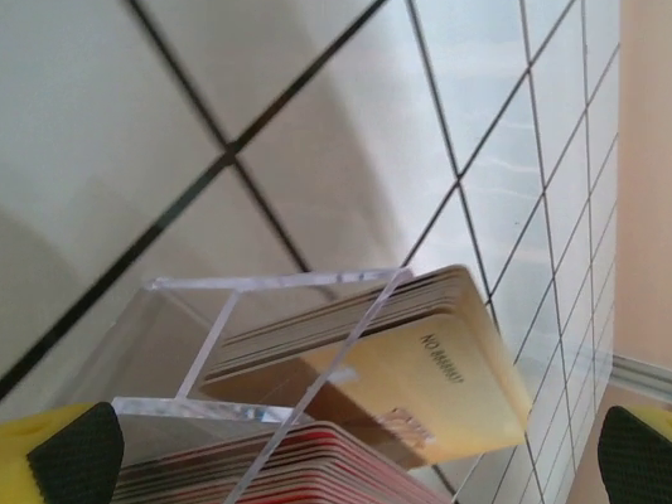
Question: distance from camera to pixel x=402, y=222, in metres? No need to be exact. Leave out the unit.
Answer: 0.21

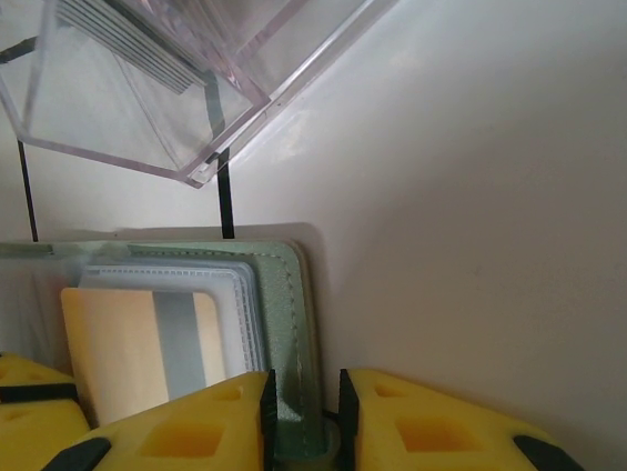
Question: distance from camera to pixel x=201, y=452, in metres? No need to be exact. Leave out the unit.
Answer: 0.07

